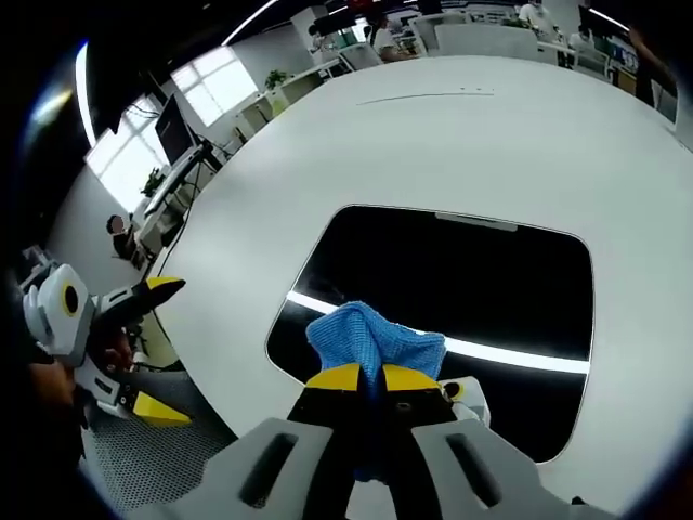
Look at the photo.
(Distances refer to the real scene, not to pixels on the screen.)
line length the point at 484,358 to the point at 225,170: 29 inches.
estimated depth of the point at 402,351: 4 inches.
the point at 247,103 distance from the point at 402,351: 206 inches.
camera depth of the point at 484,358: 4 inches.
the point at 345,113 camera range: 17 inches.
farther of the point at 247,103 and the point at 302,89: The point at 247,103.
